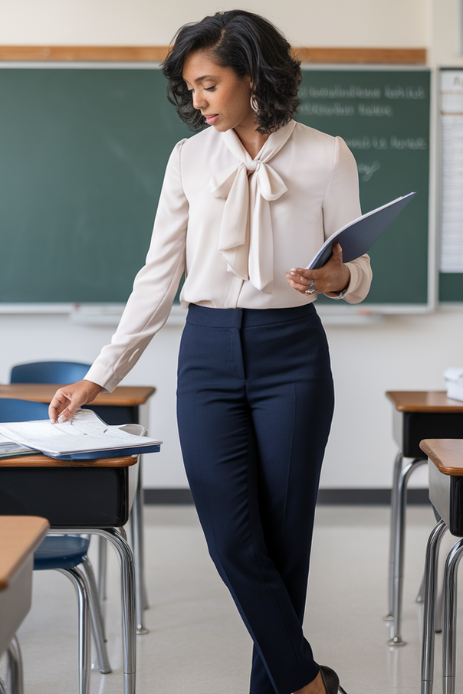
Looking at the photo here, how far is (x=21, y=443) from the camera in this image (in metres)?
1.72

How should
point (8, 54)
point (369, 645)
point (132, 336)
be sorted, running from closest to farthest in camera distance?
point (132, 336) < point (369, 645) < point (8, 54)

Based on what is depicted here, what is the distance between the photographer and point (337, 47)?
14.1 ft

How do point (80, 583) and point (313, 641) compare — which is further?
point (313, 641)

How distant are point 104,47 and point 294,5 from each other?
99cm

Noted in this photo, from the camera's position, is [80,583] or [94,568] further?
[94,568]

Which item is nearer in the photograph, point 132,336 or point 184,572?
point 132,336

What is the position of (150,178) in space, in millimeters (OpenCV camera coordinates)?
(-420, -873, 4333)

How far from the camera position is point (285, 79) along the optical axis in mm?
1700

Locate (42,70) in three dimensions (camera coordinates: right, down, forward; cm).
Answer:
(-97, -142, 426)

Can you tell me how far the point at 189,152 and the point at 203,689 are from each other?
147 centimetres

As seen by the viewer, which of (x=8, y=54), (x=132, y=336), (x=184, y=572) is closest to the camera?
(x=132, y=336)

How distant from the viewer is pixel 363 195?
4.38 meters

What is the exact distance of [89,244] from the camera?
4338 mm

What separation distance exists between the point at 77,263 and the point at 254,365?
279 centimetres

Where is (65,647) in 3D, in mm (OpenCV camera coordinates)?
(-524, 950, 2601)

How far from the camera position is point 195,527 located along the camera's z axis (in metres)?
4.04

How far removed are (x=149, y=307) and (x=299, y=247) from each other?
377 millimetres

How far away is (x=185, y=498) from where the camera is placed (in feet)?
14.6

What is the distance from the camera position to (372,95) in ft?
14.1

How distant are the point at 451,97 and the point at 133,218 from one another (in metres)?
1.73

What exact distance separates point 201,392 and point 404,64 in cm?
310

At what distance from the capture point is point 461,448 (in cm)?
190
